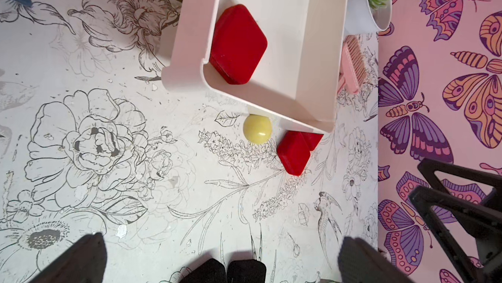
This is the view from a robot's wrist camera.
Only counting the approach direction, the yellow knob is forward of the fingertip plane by 148 millimeters.
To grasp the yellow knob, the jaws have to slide right.
